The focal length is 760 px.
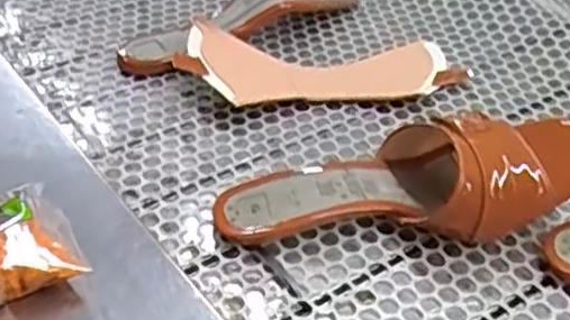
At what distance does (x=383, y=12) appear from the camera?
2.400 feet

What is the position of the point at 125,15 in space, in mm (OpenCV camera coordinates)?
(-150, -137, 717)

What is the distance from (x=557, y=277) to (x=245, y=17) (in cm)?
33.8

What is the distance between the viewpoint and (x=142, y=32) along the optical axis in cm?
68.8

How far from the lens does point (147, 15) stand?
2.359 feet

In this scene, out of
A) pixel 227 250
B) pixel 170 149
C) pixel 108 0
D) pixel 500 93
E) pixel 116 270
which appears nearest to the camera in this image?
pixel 116 270

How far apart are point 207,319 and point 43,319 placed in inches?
3.52

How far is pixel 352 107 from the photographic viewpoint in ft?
1.98

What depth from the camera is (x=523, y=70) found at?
65.1 cm

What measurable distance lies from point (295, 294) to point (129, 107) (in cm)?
23.1

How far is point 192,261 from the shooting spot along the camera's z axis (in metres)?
0.47

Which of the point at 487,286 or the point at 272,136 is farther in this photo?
the point at 272,136

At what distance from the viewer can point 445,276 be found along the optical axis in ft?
1.54

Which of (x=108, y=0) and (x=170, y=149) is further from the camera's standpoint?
(x=108, y=0)

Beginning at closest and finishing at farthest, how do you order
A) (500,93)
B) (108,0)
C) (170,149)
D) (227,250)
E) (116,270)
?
1. (116,270)
2. (227,250)
3. (170,149)
4. (500,93)
5. (108,0)

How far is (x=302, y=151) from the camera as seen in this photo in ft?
1.84

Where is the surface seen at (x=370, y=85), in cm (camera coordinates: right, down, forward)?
(6.9, -6.0, 61.8)

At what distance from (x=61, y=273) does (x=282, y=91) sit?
0.844 feet

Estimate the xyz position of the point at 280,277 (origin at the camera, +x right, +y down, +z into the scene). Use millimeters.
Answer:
(-3, 72, 464)

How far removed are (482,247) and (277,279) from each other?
0.441 ft

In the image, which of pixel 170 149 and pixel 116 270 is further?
pixel 170 149

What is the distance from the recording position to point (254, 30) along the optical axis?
676 mm

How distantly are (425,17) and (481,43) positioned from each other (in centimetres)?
6.6
